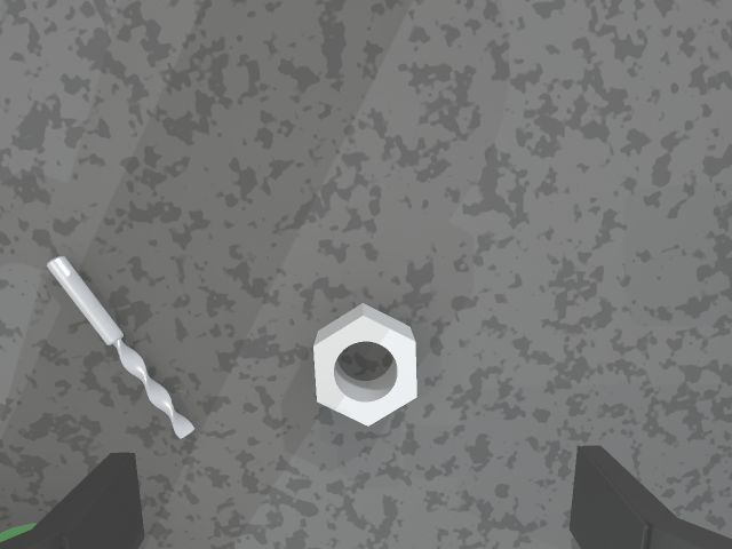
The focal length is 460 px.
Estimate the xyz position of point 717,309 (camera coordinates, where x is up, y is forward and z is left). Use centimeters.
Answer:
(-1.2, 16.2, -12.3)

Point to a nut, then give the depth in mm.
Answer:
(378,390), 155 mm

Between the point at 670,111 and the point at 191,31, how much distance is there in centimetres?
15.5

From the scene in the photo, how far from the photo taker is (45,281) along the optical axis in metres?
0.158

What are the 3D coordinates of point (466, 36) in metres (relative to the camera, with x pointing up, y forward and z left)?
(0.075, 0.146, -0.031)

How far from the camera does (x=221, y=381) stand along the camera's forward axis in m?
0.165

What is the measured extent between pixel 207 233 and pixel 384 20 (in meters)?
0.089

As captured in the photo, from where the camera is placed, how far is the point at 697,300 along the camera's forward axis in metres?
0.161

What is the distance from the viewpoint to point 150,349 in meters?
0.162

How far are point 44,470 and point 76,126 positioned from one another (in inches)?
4.87

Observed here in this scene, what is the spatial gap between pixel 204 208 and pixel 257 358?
55 millimetres

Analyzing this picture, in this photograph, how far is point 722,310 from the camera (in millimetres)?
162

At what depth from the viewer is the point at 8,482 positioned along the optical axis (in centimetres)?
17.0

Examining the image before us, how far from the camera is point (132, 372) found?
0.159 metres

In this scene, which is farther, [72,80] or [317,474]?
[317,474]

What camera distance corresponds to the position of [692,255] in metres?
0.159
